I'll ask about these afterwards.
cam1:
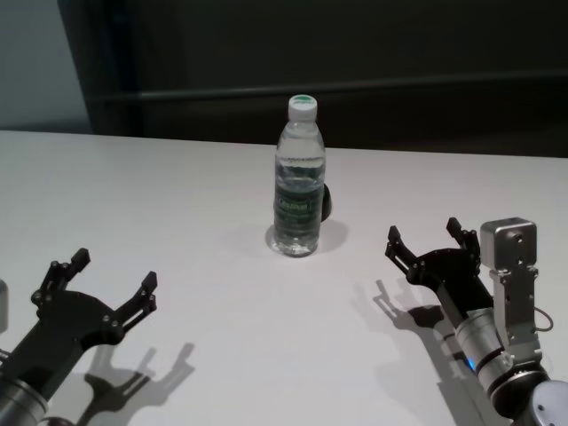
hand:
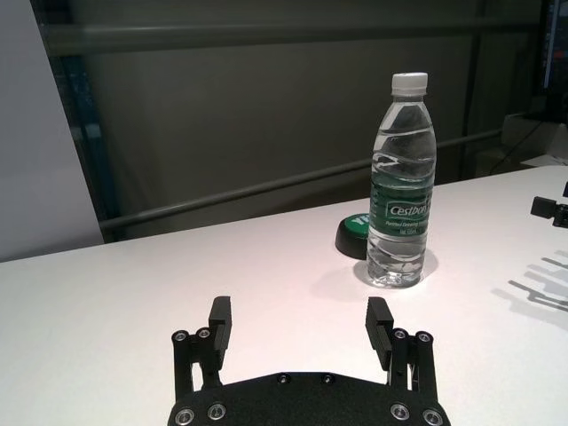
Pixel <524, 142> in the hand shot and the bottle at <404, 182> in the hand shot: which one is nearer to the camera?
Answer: bottle at <404, 182> in the hand shot
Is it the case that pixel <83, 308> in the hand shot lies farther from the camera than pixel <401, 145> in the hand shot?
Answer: Yes.
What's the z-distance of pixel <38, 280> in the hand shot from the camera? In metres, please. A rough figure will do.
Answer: 0.48
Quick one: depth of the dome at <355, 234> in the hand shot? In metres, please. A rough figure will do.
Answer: 0.47
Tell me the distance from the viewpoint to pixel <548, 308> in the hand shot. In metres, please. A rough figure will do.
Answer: 0.36
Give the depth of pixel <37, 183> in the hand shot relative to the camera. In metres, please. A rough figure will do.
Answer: 0.52
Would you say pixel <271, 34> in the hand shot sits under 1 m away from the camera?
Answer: Yes.
